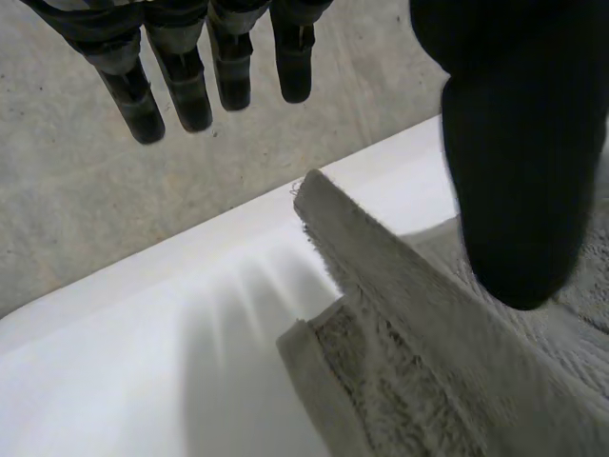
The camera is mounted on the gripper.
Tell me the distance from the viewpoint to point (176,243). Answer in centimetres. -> 46.8
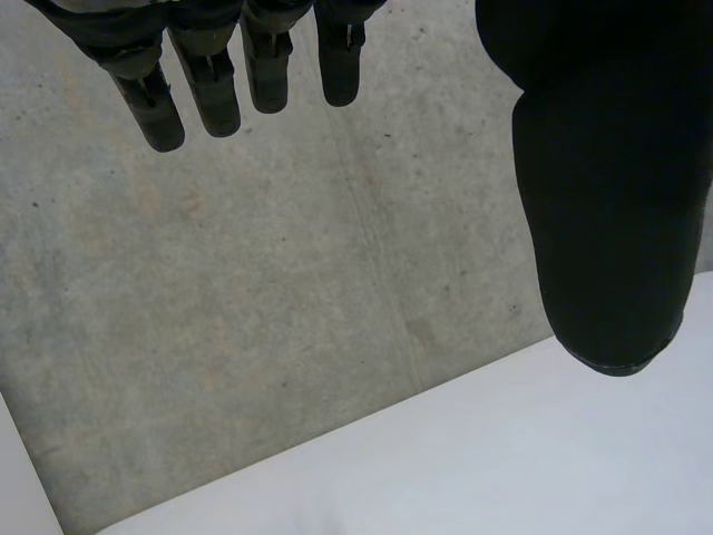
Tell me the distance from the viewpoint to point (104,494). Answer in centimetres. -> 63.3
